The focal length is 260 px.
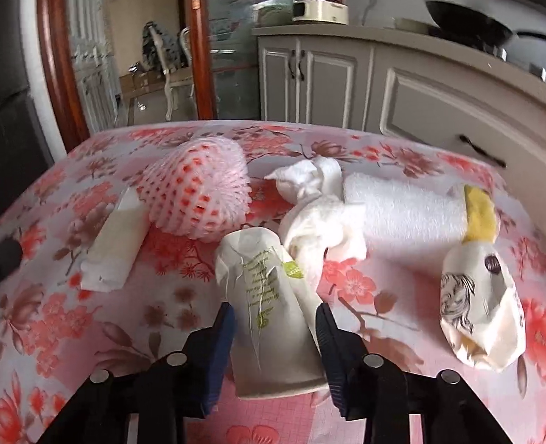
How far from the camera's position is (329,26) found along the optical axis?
0.65m

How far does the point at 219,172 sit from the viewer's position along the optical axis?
157 mm

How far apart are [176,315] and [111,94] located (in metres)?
3.52

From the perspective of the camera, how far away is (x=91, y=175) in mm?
311

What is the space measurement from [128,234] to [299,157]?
0.21 meters

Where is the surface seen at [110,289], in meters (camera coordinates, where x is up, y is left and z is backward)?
(-0.047, 0.121, -0.162)

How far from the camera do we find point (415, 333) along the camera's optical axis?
0.14 m

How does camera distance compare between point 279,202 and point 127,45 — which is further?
point 127,45

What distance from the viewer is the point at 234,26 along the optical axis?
3.780ft

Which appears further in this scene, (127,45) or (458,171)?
(127,45)

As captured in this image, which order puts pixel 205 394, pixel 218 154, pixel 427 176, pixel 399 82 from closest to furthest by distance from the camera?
pixel 205 394 < pixel 218 154 < pixel 427 176 < pixel 399 82

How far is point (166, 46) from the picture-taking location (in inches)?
77.67

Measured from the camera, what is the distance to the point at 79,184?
29.6 cm

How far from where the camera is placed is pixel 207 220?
0.16m

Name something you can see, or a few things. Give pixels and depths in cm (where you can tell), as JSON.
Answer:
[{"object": "printed paper wrapper", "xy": [479, 310], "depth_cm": 10.1}, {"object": "crushed paper cup", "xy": [267, 301], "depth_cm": 11.3}, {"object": "flat white packet", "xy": [115, 246], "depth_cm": 16.7}, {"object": "knotted white tissue wad", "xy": [318, 217], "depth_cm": 15.1}, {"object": "white foam sleeve", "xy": [403, 210], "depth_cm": 14.9}, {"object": "pink foam fruit net", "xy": [199, 191]}]

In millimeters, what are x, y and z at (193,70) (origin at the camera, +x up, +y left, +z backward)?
(816, 419, -1184)

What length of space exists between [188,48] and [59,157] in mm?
2665

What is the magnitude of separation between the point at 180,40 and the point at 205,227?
3660 mm
